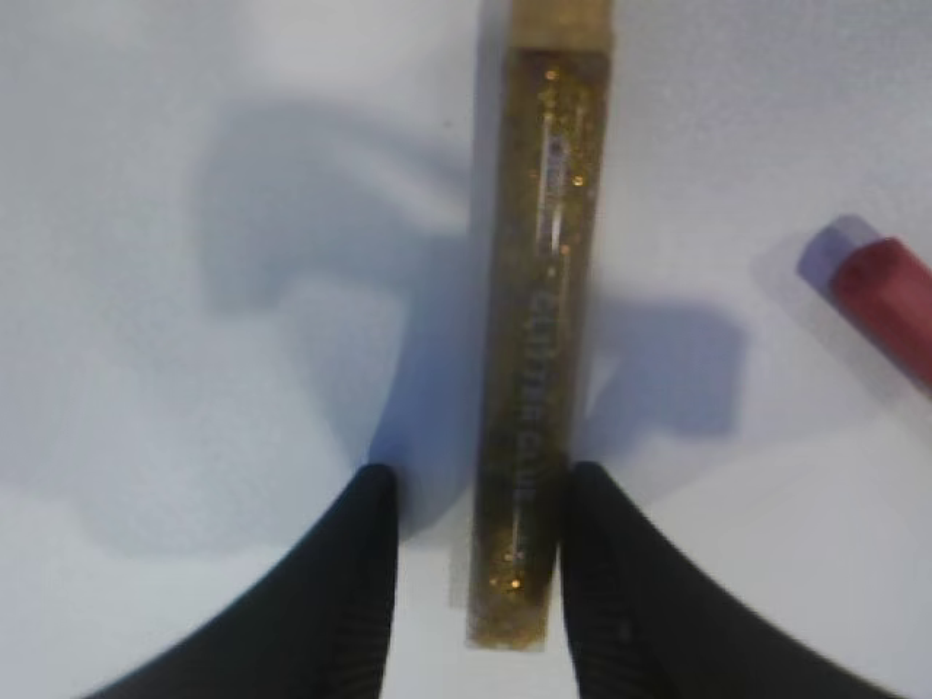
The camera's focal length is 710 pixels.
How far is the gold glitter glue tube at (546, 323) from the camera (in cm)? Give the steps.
Real size: about 1.3 cm
Endpoints: (489, 320), (582, 326)
Size in the image = sqrt((582 - 489)^2 + (326 - 320)^2) = 93 px
Depth = focal length * real size / size in the image = 710 * 1.3 / 93 = 9.9 cm
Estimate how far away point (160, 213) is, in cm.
10.4
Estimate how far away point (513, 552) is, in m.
0.109
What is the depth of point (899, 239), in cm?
10.5
